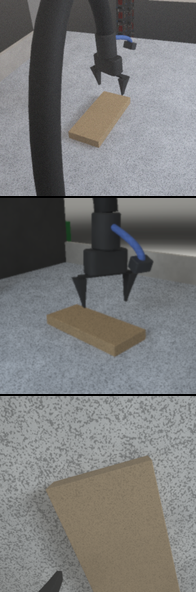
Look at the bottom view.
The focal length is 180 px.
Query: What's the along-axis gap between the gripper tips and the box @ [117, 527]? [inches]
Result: 2.5in
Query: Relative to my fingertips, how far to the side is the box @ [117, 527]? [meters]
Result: left 0.012m
